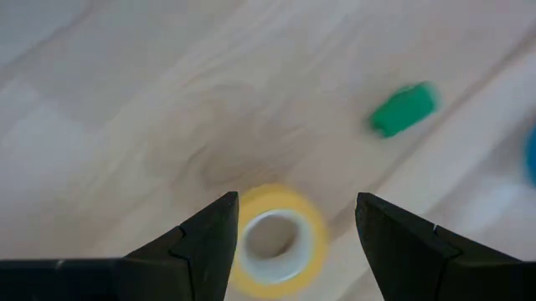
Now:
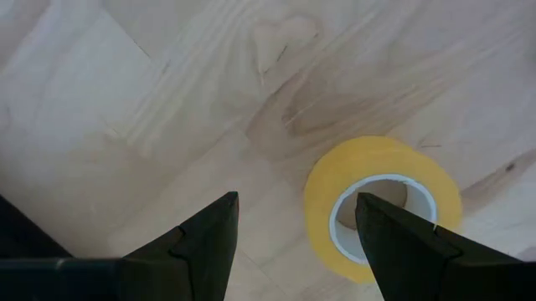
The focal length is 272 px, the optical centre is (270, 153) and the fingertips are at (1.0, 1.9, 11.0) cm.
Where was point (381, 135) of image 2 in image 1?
[271, 183]
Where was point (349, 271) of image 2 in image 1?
[261, 292]
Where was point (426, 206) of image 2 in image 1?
[303, 235]
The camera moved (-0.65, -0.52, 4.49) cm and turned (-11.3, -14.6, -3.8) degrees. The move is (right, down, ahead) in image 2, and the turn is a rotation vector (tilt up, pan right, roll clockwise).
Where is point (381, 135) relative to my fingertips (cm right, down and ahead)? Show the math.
Same point in image 1: (271, 183)
Lens distortion: small
With the camera's turn undone = (271, 183) rotated by (11.3, 14.6, 3.8) degrees = (342, 131)
Parallax in x = 342 - 381 = -39 px
Pixels from centre = 342 - 270 = 72 px
Depth = (focal length * move right - pixels from centre * move ahead) / parallax = (272 * (-0.65) - 72 * 4.49) / (-39) = (-176.8 - 323.28) / (-39) = -500.08 / (-39) = 12.8 cm
Right of the camera = (x - centre x) * depth / focal length = (381 - 270) * 12.8 / 272 = 5.2 cm
Down from the camera = (y - centre y) * depth / focal length = (135 - 153) * 12.8 / 272 = -0.8 cm
Offset = (right, down, depth) - fingertips = (5.2, -0.8, 12.8) - (1.0, 1.9, 11.0) = (4.2, -2.7, 1.8) cm
Between the fingers? no
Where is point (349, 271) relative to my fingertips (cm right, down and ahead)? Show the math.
Same point in image 1: (261, 292)
Lens distortion: small
With the camera's turn undone = (261, 292) rotated by (11.3, 14.6, 3.8) degrees = (322, 233)
Parallax in y = 233 - 271 = -38 px
Pixels from centre = 233 - 153 = 80 px
Depth = (focal length * move down - pixels from centre * move ahead) / parallax = (272 * (-0.52) - 80 * 4.49) / (-38) = (-141.44 - 359.2) / (-38) = -500.64 / (-38) = 13.2 cm
Right of the camera = (x - centre x) * depth / focal length = (349 - 270) * 13.2 / 272 = 3.8 cm
Down from the camera = (y - centre y) * depth / focal length = (271 - 153) * 13.2 / 272 = 5.7 cm
Offset = (right, down, depth) - fingertips = (3.8, 5.7, 13.2) - (1.0, 1.9, 11.0) = (2.8, 3.8, 2.2) cm
Between the fingers? no
